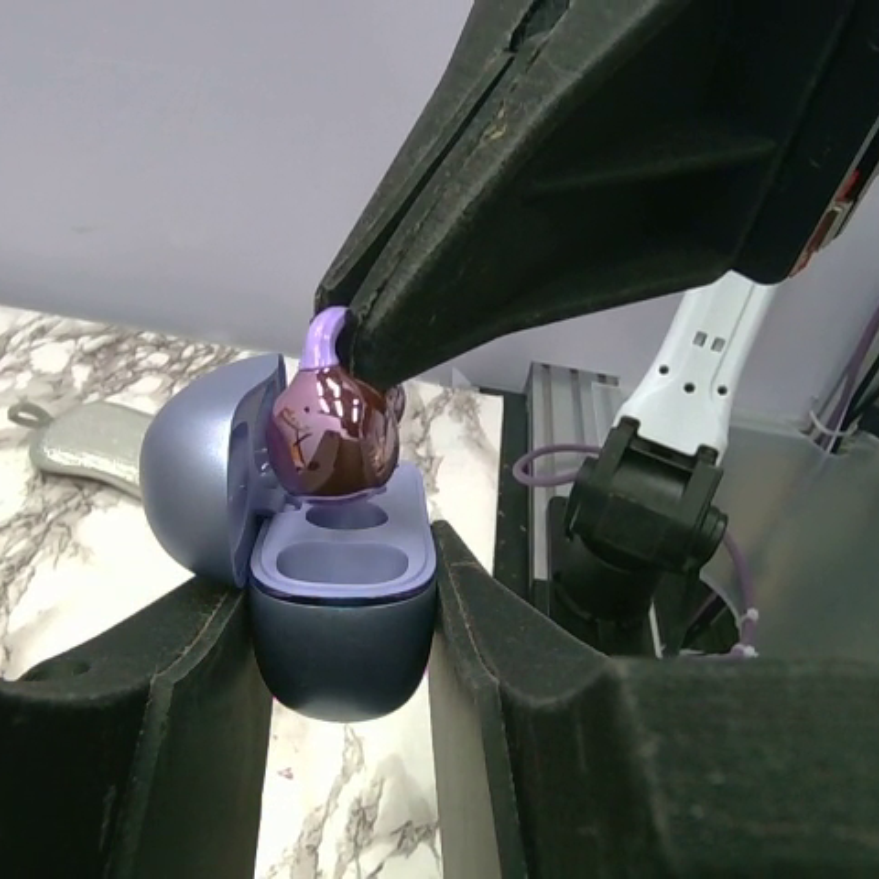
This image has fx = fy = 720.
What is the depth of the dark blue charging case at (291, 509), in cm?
10.3
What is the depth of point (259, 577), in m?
0.10
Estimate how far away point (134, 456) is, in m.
0.56
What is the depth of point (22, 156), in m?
0.69
